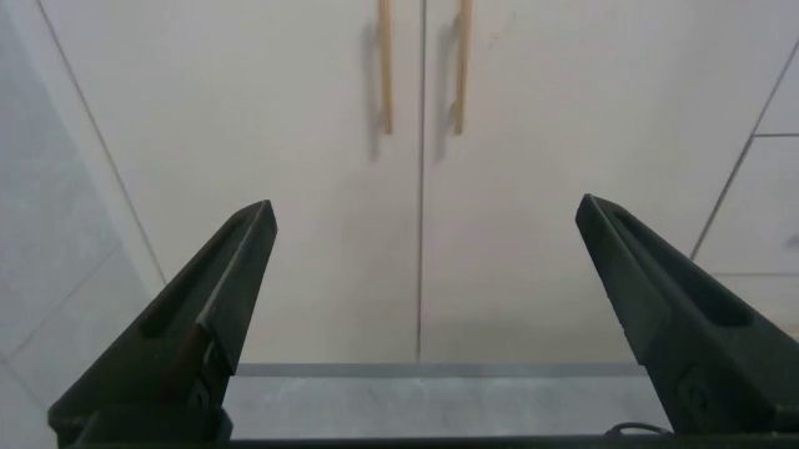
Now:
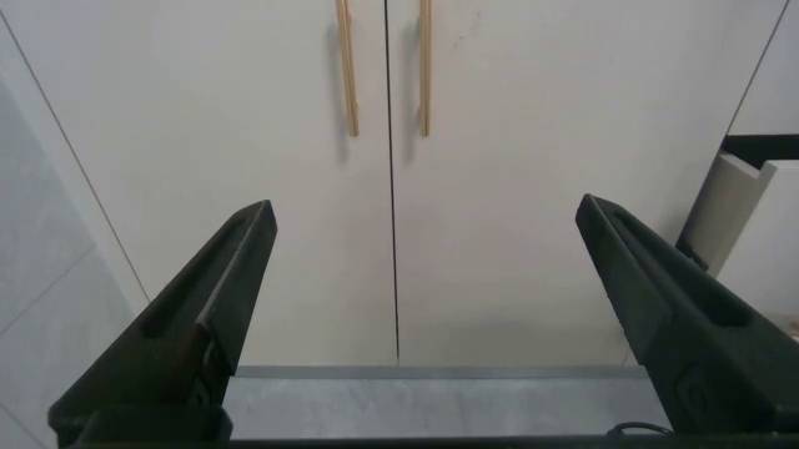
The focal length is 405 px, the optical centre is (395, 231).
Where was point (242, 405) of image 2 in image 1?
[261, 404]
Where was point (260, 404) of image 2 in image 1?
[278, 402]
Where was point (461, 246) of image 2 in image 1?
[486, 244]
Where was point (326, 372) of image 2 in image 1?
[344, 370]
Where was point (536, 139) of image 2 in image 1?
[565, 137]
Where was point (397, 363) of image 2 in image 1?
[416, 361]
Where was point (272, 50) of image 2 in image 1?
[309, 48]
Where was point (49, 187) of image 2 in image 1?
[79, 184]
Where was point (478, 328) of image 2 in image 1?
[499, 326]
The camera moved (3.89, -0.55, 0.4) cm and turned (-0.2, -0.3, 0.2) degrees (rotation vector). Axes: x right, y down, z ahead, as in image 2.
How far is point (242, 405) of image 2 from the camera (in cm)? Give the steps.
Match in image 1: (261, 404)
Lens distortion: small
Without the rotation = (261, 404) rotated by (0.2, 0.3, -0.2) degrees = (264, 402)
Disparity in x = 264 - 242 = 22 px
Pixels from centre = 264 - 395 = -131 px
Depth = (focal length × move right - pixels from centre × move ahead) / disparity = (405 × 3.89 - (-131) × 0.4) / 22 = (1575.45 - (-52.4)) / 22 = 1627.85 / 22 = 74.0 cm
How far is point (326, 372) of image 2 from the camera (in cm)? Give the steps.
Match in image 1: (344, 370)
Lens distortion: small
Without the rotation = (344, 370) rotated by (0.2, 0.3, -0.2) degrees = (347, 369)
Disparity in x = 347 - 326 = 21 px
Pixels from centre = 347 - 395 = -48 px
Depth = (focal length × move right - pixels from centre × move ahead) / disparity = (405 × 3.89 - (-48) × 0.4) / 21 = (1575.45 - (-19.2)) / 21 = 1594.65 / 21 = 75.9 cm
